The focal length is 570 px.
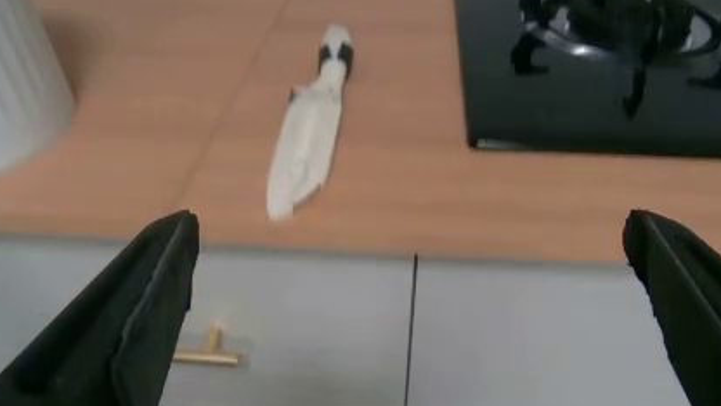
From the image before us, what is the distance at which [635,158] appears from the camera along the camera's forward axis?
15.76 inches

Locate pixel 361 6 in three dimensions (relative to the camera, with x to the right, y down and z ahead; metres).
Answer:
(0.002, -0.216, 0.635)

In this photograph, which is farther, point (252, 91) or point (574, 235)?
point (252, 91)

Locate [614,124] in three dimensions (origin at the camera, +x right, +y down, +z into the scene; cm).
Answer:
(19.6, -6.1, 43.4)

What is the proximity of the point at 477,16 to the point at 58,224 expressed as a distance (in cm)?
44.9

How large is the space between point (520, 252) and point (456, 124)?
5.39 inches

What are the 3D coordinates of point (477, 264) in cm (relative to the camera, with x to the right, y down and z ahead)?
(7.3, 3.9, 34.8)

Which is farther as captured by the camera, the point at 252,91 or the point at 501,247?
the point at 252,91

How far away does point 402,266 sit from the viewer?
35.6cm

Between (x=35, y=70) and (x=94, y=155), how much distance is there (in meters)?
0.071

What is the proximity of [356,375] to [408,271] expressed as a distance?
147 mm

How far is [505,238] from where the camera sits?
0.339 meters

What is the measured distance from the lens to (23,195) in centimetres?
36.5

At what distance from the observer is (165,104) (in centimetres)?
45.8

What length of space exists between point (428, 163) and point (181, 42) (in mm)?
300

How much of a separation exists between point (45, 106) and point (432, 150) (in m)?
0.278

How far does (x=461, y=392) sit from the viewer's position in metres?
0.473

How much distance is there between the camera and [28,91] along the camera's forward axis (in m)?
0.396

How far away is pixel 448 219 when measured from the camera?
34.9cm

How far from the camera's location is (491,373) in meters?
0.447
